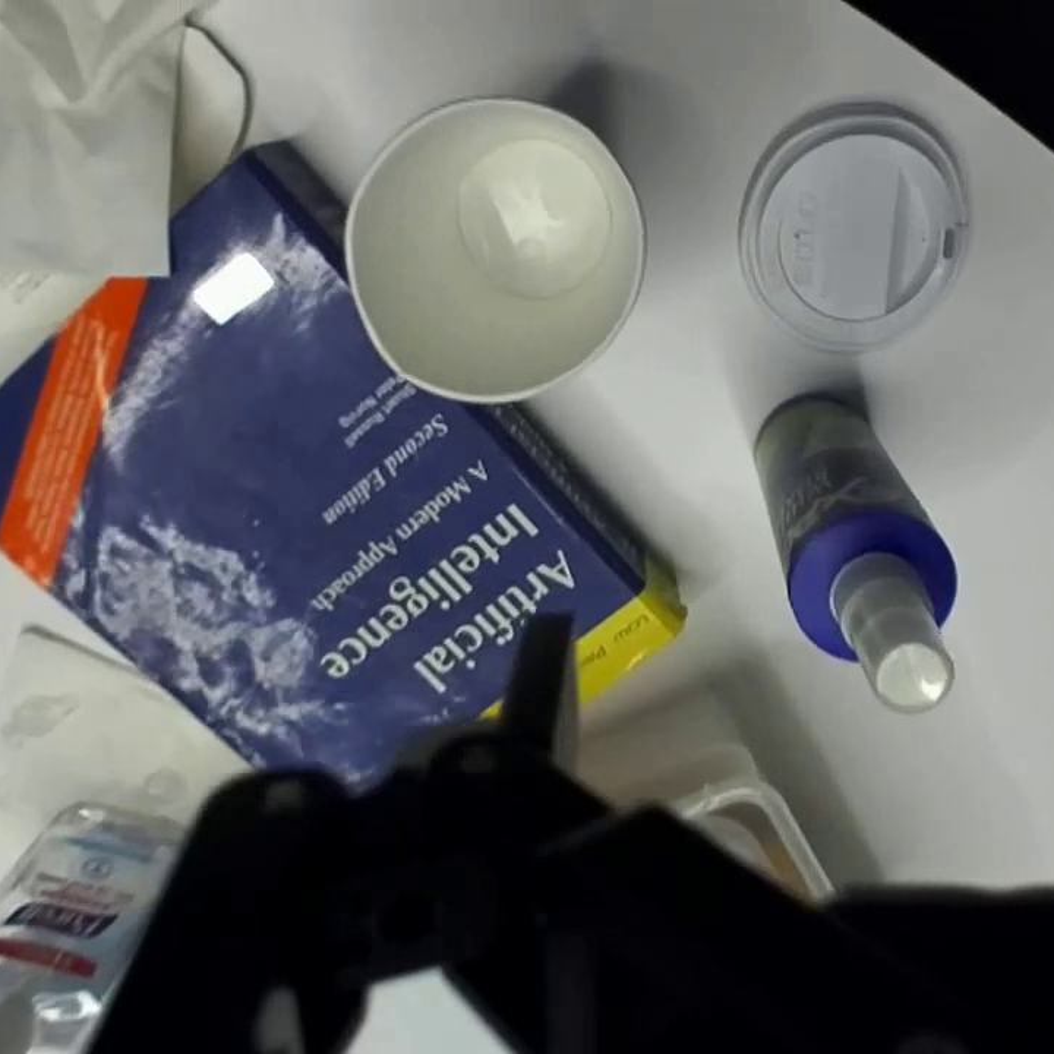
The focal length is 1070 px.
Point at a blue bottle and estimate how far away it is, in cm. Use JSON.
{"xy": [870, 568], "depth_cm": 29.4}
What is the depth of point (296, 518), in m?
0.409
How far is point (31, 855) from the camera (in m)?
0.481
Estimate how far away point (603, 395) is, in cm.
42.8
